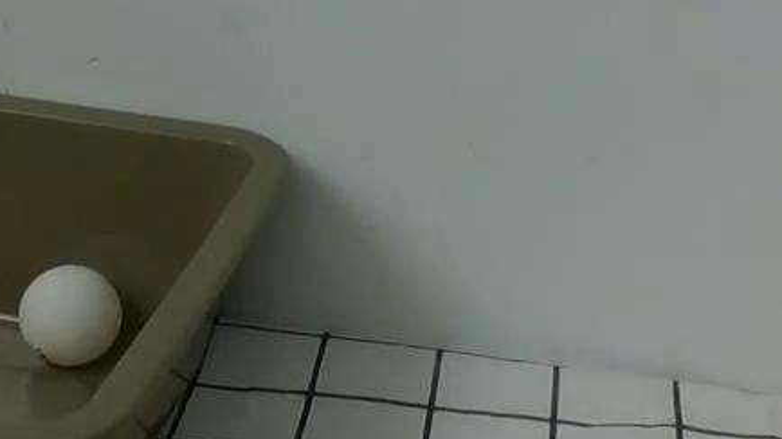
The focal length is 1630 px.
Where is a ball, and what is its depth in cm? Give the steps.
Location: (72, 312)
Edge pixels: (35, 350), (105, 280)
Span in pixels = √((105 - 35)² + (350 - 280)²) = 99 px
Real span ≈ 3.9 cm
Distance = focal length · real span / span in pixels = 1630 · 3.9 / 99 = 64.2 cm
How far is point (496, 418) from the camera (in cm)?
64.5
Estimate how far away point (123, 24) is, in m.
0.655
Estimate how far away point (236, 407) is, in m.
0.647
